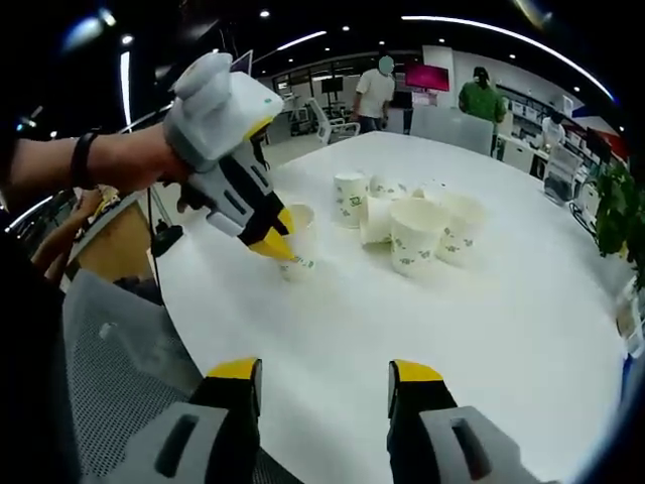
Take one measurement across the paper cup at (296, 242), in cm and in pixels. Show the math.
Real size ~ 9.7 cm
Edge pixels: (296, 204), (296, 279)
Size in the image = 279 - 204 = 75 px
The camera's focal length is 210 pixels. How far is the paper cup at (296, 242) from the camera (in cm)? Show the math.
Depth = focal length * real size / size in the image = 210 * 9.7 / 75 = 27.2 cm
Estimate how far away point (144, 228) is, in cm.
119.7
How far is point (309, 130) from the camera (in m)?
4.50
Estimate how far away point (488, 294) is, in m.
0.22
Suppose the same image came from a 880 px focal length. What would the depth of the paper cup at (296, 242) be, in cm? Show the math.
Depth = focal length * real size / size in the image = 880 * 9.7 / 75 = 113.8 cm
